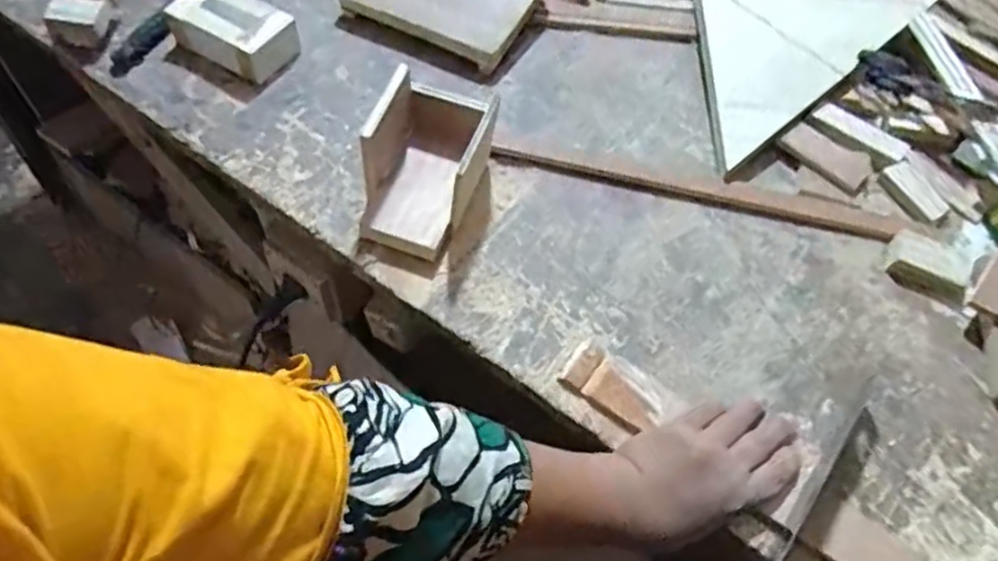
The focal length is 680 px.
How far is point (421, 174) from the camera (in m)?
0.514
